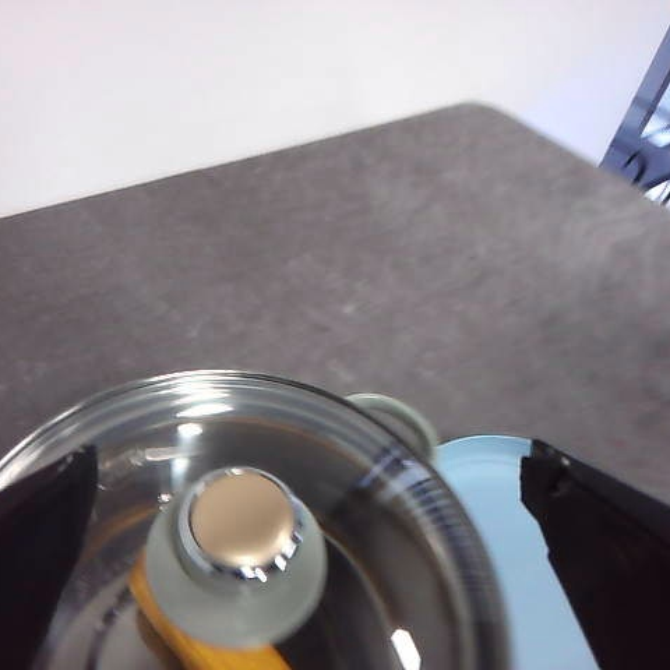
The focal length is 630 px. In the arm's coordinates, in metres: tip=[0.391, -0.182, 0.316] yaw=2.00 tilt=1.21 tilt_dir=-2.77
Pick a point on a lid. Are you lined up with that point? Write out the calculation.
Lid: at (272, 526)
Going straight down, the gripper lands: below the image
Gap right in the image: about -0.002 m
Gap up in the image: about 0.049 m
Image right, in the arm's axes = (cos(yaw), sin(yaw)) = (cos(2.00), sin(2.00)) = (-0.416, 0.909)
Image up, in the arm's axes = (-sin(yaw), cos(yaw)) = (-0.909, -0.416)
Move = gap right * image right + gap up * image up = -0.002 * (-0.416, 0.909) + 0.049 * (-0.909, -0.416) = (-0.044, -0.022) m
Goal = tip + move = (0.391, -0.182) + (-0.044, -0.022) = (0.347, -0.204) m
Length of the move = sqrt((-0.044)^2 + (-0.022)^2) = 0.049 m
Lined up (within 0.02 m)? 0.049 >= 0.02, so no
